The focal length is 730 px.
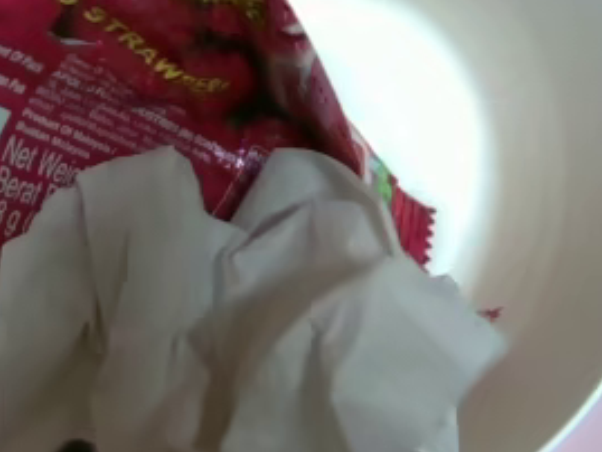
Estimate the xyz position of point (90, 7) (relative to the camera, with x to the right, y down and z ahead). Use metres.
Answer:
(-0.030, -0.031, 0.100)

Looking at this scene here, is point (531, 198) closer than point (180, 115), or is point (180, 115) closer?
point (180, 115)

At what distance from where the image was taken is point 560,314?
5.89 inches

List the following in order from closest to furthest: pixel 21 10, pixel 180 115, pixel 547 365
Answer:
pixel 21 10
pixel 180 115
pixel 547 365

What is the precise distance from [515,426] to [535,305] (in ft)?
0.09

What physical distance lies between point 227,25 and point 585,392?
0.305 feet

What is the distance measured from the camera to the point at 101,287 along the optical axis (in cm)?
11.0

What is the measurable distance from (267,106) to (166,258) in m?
0.03

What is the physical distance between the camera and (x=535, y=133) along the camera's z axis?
0.517ft

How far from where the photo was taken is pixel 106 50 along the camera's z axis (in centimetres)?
10.6

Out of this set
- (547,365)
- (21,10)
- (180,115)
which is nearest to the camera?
(21,10)

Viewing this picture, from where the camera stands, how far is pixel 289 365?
9.1 centimetres

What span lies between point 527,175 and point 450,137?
1.8 cm

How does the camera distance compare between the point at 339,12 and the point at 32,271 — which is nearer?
the point at 32,271

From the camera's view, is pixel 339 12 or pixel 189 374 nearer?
pixel 189 374

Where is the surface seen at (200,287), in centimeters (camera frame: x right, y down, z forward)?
(-1.5, 0.9, 10.8)

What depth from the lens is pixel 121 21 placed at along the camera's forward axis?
0.340 ft

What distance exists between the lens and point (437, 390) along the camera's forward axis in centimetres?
9.3

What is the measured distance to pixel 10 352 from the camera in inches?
4.23

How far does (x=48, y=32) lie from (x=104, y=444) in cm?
5.8

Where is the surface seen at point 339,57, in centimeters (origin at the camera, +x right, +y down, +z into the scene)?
(0.8, -3.7, 16.2)

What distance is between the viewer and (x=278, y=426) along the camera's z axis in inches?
3.47
